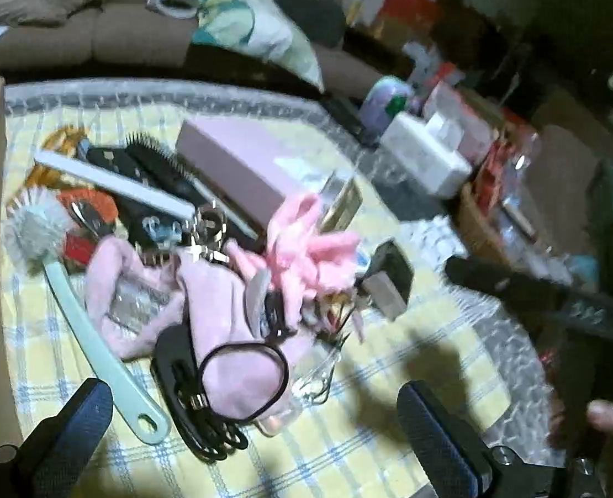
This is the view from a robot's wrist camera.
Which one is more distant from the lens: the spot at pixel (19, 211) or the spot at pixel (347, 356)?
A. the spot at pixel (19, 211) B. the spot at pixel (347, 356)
B
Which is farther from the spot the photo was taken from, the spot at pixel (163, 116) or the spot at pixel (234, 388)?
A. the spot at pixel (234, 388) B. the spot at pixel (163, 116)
B
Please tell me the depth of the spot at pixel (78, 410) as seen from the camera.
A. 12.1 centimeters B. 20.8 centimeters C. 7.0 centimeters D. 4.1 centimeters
C
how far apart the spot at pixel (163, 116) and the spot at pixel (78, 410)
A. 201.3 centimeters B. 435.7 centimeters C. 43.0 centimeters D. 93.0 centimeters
C
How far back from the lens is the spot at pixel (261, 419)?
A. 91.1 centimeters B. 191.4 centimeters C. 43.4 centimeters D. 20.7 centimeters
D
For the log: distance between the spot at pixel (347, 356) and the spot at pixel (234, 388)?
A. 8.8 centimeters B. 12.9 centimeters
B
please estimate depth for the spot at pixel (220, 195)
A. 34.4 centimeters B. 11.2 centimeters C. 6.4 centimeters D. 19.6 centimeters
A
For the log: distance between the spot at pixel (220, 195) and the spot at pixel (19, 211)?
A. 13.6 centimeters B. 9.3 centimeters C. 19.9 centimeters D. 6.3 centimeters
C
